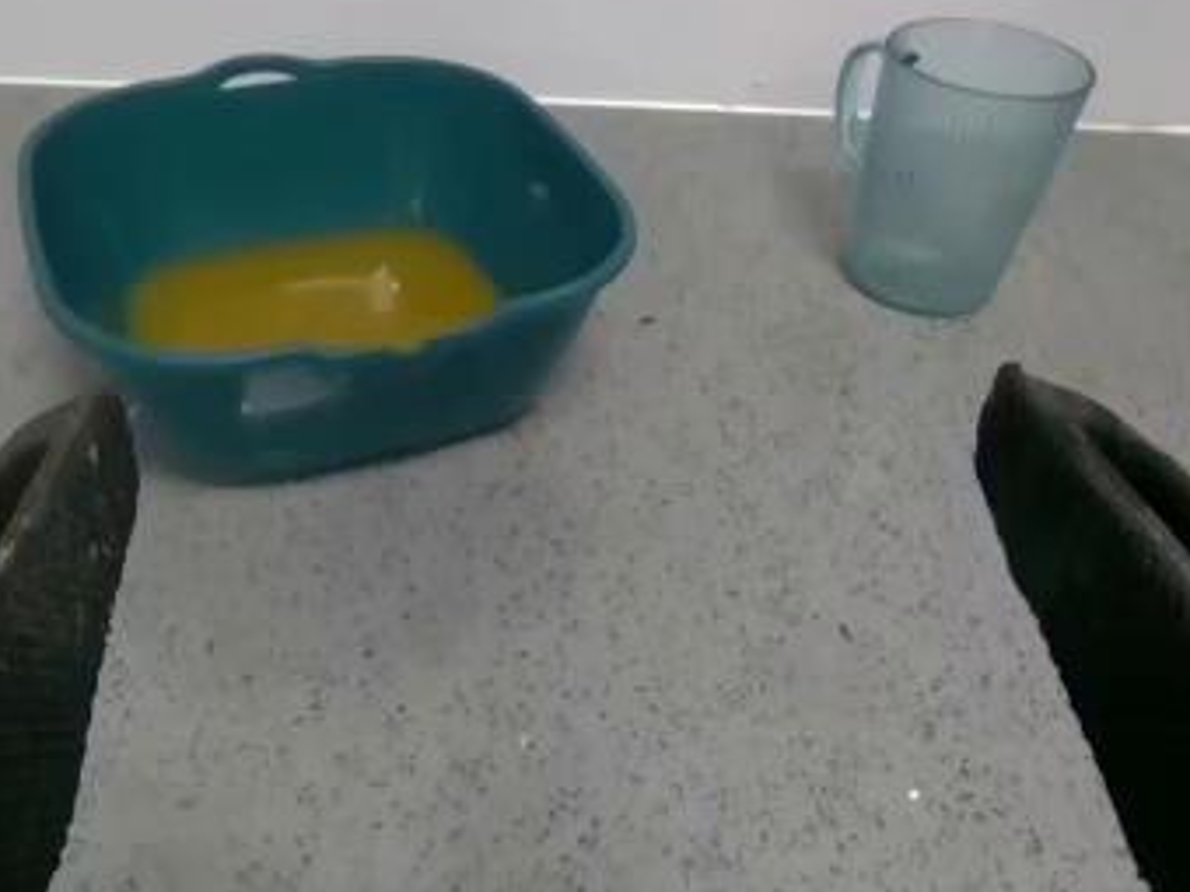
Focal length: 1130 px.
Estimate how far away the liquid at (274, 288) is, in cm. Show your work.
Physical size: about 15.7 cm
Opposite edges: (130, 292), (490, 284)
Apparent size = sqrt((490 - 130)^2 + (292 - 284)^2) = 360 px
Depth = focal length * physical size / apparent size = 1130 * 15.7 / 360 = 49.3 cm
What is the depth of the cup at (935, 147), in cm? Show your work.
Physical size: about 12.7 cm
Opposite edges: (873, 294), (990, 21)
Apparent size = sqrt((990 - 873)^2 + (294 - 21)^2) = 297 px
Depth = focal length * physical size / apparent size = 1130 * 12.7 / 297 = 48.3 cm
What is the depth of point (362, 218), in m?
0.533
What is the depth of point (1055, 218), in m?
0.583
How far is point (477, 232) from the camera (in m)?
0.513
